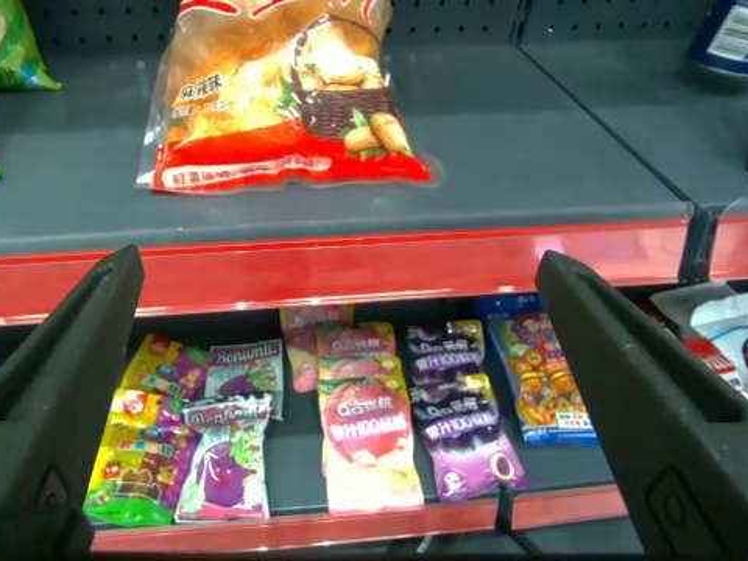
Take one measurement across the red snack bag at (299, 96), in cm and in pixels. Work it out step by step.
Real size ~ 15.1 cm
Edges: (155, 96), (390, 96)
Size in pixels = 390 - 155 = 235 px
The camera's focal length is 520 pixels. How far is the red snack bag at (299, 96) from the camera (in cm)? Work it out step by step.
Distance from the camera = focal length * real size / size in pixels = 520 * 15.1 / 235 = 33.4 cm
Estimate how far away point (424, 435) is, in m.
0.653
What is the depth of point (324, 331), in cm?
75.6
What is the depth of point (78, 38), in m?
0.491
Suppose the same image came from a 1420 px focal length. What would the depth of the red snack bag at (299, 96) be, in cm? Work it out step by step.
Distance from the camera = focal length * real size / size in pixels = 1420 * 15.1 / 235 = 91.2 cm
